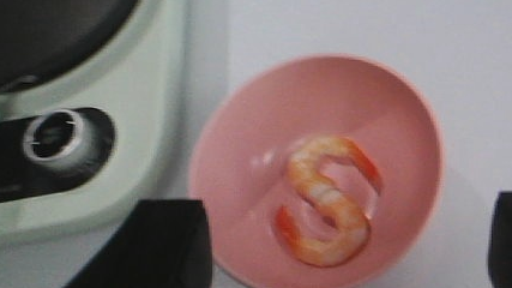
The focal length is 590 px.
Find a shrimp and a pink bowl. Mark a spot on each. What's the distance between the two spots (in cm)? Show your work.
Shrimp: pixel (337, 208), depth ≈ 33.2 cm
Pink bowl: pixel (354, 97), depth ≈ 33.6 cm
Gap across the image ≈ 6.3 cm
Depth gap = 33.6 - 33.2 = 0.4 cm
Total distance = √(gap across the image² + depth gap²) = √(6.3² + 0.4²) = 6.3 cm
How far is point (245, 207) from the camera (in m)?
0.337
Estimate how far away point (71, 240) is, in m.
0.362
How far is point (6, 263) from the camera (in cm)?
36.1
